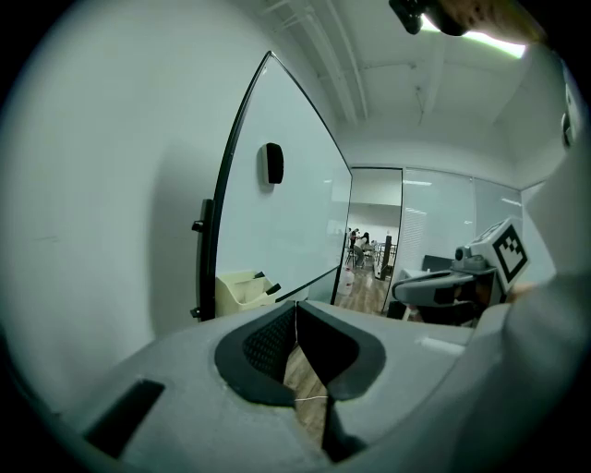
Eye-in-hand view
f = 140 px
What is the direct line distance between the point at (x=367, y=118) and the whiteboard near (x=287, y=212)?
About 3.14 meters.
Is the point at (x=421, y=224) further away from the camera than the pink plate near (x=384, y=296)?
No pink plate visible.
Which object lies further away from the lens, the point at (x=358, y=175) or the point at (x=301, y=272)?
The point at (x=358, y=175).
